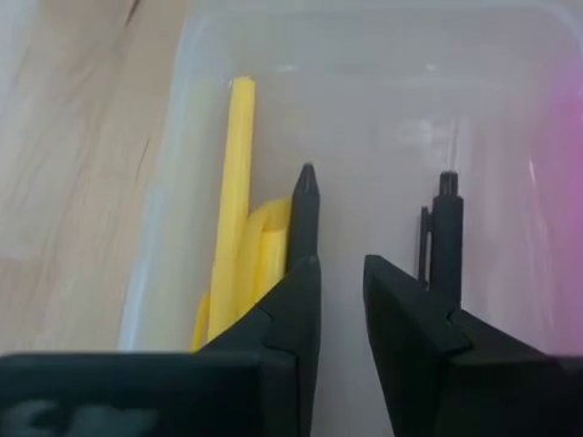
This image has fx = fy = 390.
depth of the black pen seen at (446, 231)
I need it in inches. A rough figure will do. About 5 inches
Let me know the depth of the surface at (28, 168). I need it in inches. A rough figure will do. About 6 inches
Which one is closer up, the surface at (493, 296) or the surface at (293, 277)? The surface at (293, 277)
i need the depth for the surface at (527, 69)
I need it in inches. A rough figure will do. About 6 inches
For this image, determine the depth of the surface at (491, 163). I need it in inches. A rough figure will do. About 6 inches
